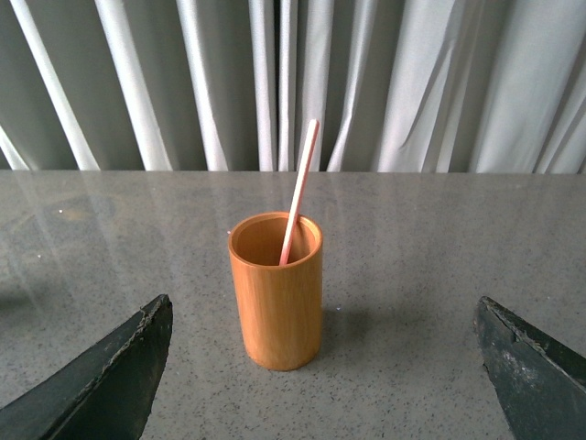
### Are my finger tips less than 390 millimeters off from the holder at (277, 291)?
yep

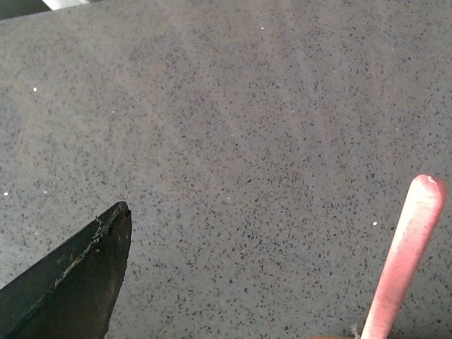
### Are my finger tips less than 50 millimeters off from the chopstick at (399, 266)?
yep

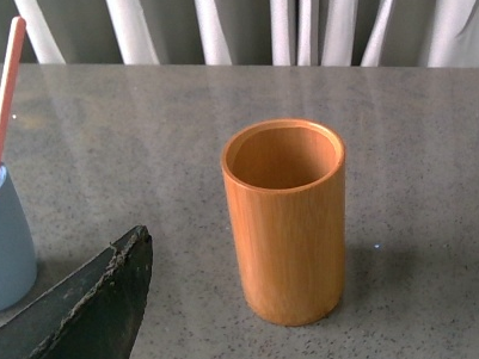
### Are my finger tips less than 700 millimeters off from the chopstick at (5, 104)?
yep

